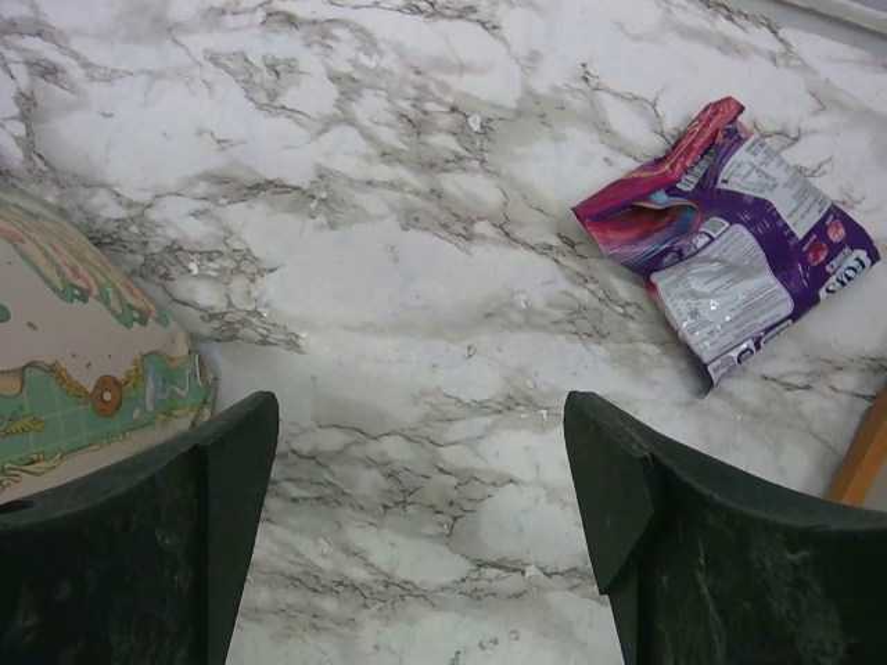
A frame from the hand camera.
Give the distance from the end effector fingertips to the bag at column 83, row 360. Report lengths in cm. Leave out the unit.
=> 16.3
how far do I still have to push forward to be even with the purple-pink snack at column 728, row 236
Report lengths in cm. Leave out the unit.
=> 14.1
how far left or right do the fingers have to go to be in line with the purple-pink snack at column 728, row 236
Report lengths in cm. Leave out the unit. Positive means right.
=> +16.0
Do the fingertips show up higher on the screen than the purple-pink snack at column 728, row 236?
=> no
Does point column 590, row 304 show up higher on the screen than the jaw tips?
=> yes
